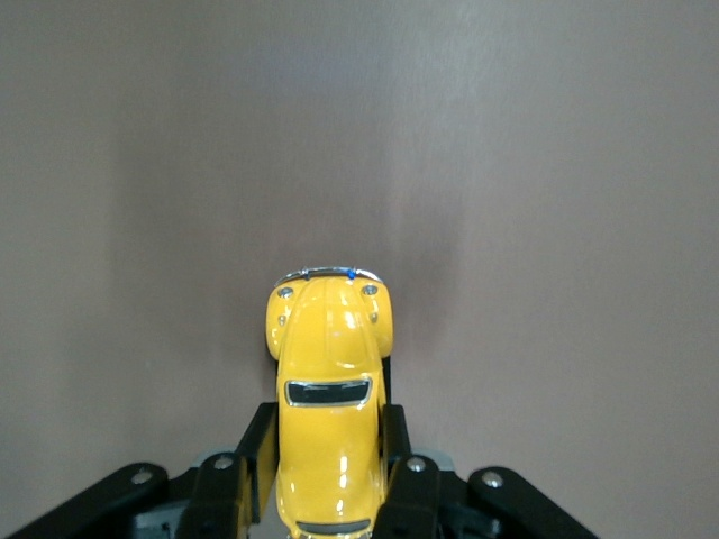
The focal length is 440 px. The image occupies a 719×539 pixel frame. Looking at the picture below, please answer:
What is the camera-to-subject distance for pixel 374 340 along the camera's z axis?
0.501 ft

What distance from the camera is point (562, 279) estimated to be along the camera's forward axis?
0.174 metres

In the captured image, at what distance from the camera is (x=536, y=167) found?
6.74 inches

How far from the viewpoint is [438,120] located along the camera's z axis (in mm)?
170

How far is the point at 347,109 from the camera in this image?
0.554 feet

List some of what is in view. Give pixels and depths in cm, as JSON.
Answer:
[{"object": "yellow beetle car", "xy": [330, 416], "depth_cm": 14.3}]

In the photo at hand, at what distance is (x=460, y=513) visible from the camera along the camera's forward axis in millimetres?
105

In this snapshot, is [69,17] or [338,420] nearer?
[338,420]

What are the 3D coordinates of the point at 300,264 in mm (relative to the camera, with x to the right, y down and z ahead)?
(-24, -3, 172)

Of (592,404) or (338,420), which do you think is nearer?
(338,420)

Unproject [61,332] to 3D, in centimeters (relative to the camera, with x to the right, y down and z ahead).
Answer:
(-12.1, 2.5, 17.3)

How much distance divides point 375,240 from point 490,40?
0.090 metres

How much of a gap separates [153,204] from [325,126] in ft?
0.244

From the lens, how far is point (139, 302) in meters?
0.172

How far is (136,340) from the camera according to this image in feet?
0.569

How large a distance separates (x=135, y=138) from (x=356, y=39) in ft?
0.310

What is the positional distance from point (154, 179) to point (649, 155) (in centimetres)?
19.6
